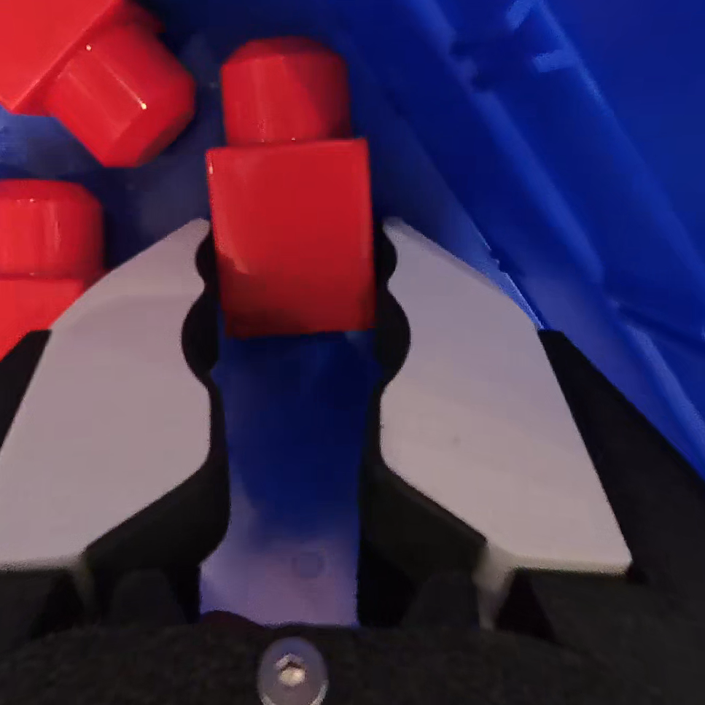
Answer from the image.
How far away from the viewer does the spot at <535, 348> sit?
Around 3.7 in.
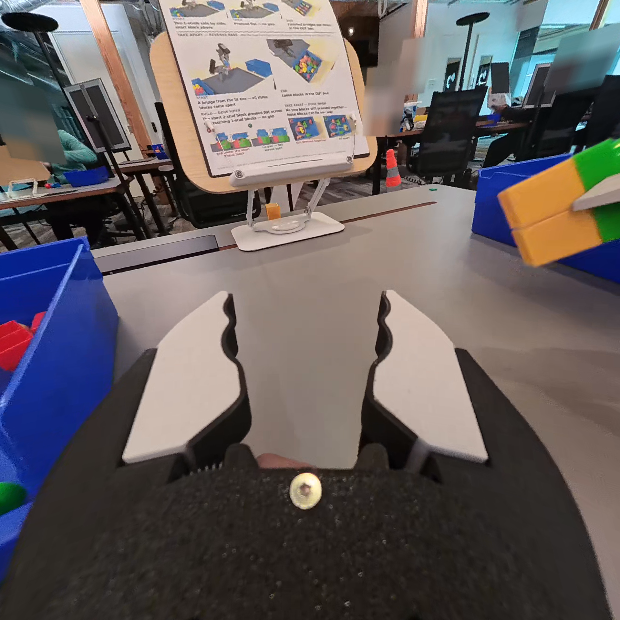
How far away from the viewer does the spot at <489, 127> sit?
Around 105.5 in.
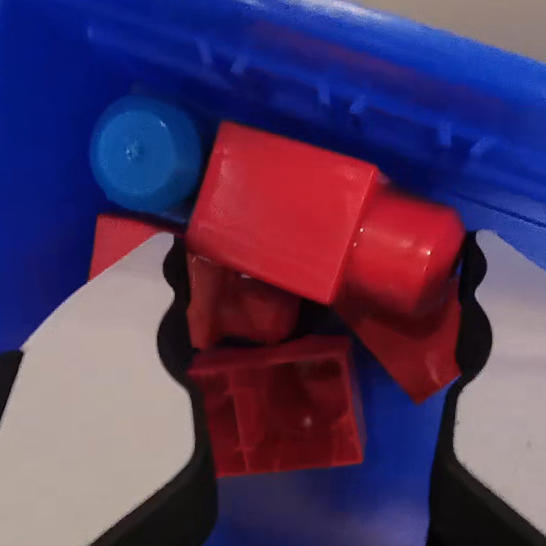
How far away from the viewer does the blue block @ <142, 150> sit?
Around 5.0 in.
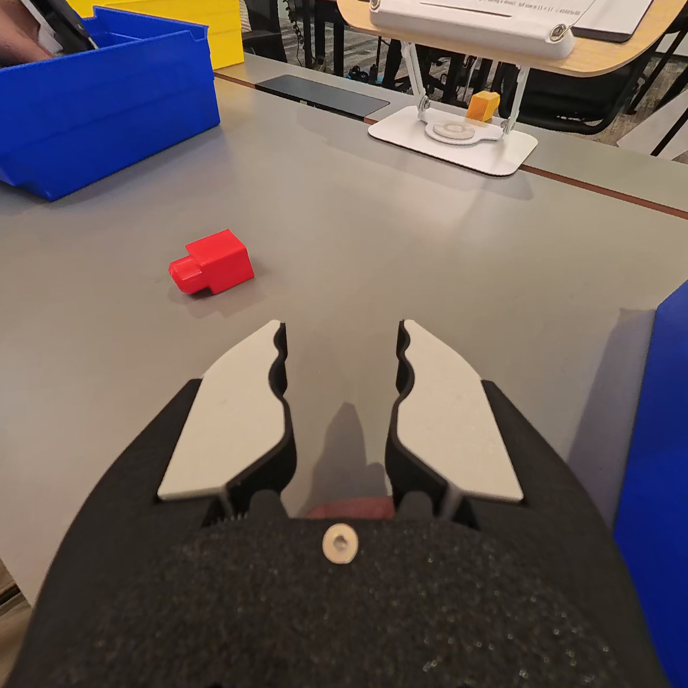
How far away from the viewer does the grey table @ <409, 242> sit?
Around 11.5 in.
